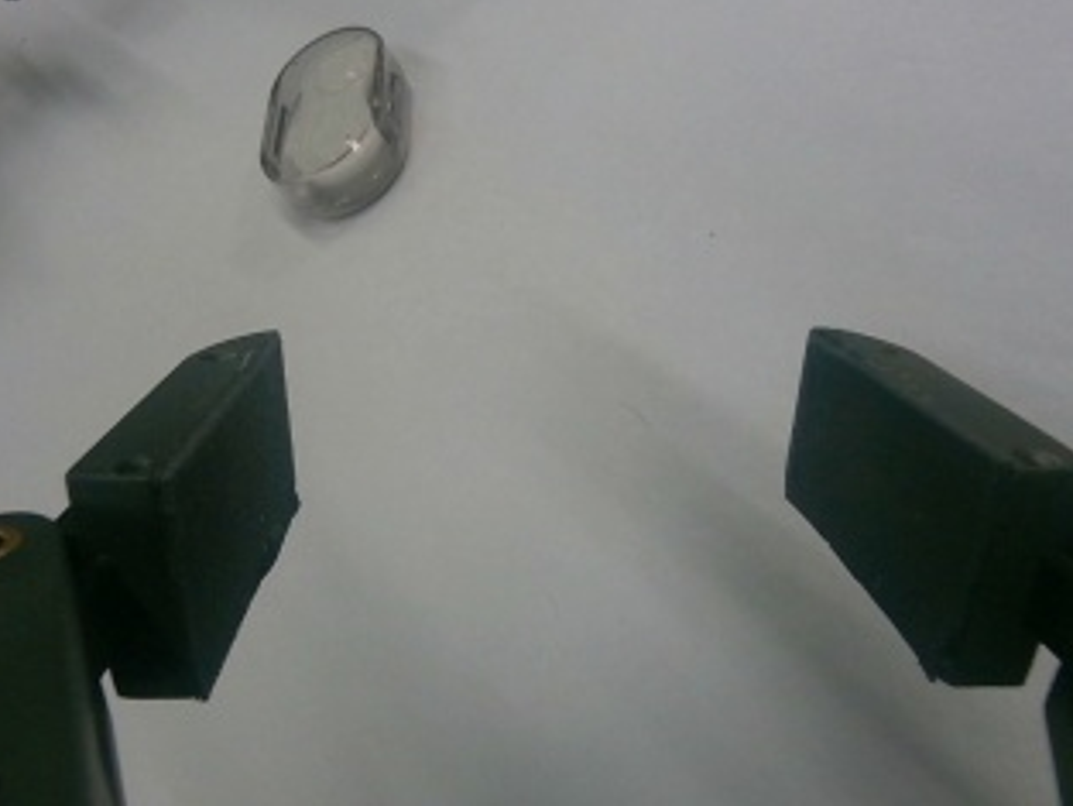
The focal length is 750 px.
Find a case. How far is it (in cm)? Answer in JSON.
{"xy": [334, 114], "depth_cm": 21.4}
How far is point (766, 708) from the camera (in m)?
0.12
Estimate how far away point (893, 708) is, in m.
0.11
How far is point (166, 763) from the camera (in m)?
0.16
